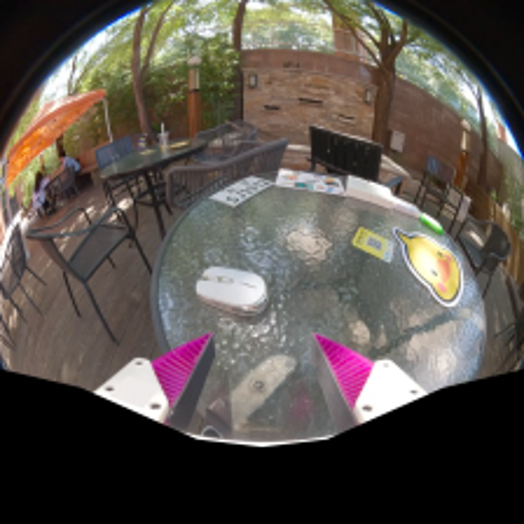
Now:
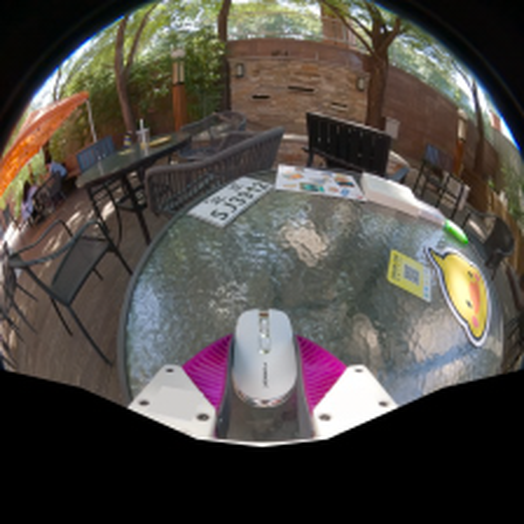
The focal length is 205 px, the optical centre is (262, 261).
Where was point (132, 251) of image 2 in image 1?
[146, 243]
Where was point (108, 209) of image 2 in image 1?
[124, 204]
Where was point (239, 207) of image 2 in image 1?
[247, 195]
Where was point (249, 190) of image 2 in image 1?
[254, 185]
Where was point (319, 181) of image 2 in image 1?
[310, 181]
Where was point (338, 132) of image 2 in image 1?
[335, 143]
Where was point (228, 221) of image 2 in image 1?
[238, 203]
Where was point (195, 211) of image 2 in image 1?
[214, 197]
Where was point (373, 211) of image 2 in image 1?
[350, 203]
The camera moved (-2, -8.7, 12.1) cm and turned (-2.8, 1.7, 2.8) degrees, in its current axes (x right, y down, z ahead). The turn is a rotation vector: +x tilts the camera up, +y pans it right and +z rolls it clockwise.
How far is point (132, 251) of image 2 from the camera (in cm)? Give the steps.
Same point in image 1: (146, 243)
Lens distortion: too large to triangulate
Depth ≈ 135.6 cm
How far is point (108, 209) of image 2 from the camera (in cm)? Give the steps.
Same point in image 1: (124, 204)
Lens distortion: too large to triangulate
Depth ≈ 182.8 cm
